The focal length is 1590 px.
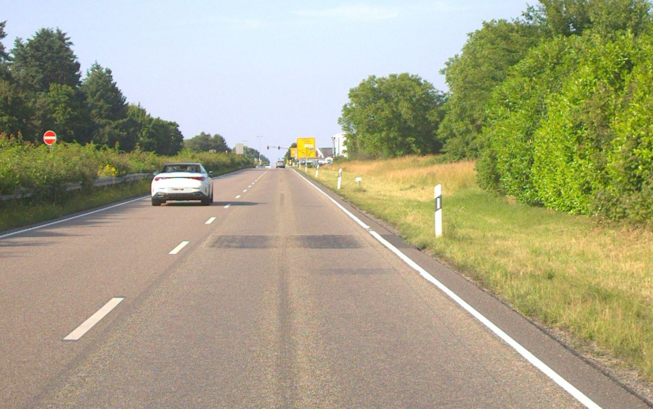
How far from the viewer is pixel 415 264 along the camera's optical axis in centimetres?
2294

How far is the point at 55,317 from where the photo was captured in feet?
49.5

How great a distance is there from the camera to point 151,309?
1581 centimetres

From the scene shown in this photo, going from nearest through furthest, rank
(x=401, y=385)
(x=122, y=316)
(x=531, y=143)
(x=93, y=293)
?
(x=401, y=385), (x=122, y=316), (x=93, y=293), (x=531, y=143)

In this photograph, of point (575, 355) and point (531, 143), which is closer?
point (575, 355)

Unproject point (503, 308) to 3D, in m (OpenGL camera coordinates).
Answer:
(1.83, -1.07, -16.44)

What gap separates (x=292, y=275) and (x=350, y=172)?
59159 millimetres

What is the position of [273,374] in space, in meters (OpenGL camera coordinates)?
(-0.38, -1.20, -11.30)

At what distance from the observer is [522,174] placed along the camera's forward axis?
45.1 metres

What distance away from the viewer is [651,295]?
1846 cm

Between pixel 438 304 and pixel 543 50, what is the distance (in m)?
28.3

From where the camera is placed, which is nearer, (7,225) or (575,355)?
(575,355)

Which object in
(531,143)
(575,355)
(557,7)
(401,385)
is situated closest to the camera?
(401,385)

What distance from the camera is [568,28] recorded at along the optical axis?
52261 millimetres

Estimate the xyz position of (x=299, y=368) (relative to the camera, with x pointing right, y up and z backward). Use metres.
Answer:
(-0.19, -1.19, -11.57)

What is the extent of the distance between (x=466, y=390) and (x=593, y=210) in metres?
29.8

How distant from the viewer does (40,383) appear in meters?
10.7

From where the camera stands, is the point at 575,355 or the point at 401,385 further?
the point at 575,355

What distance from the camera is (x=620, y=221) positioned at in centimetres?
3242

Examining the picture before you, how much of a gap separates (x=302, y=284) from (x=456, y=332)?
5347mm

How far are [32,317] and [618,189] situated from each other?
21.7 m

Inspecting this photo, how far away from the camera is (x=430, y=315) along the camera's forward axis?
15.7 meters

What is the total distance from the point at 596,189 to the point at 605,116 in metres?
1.86
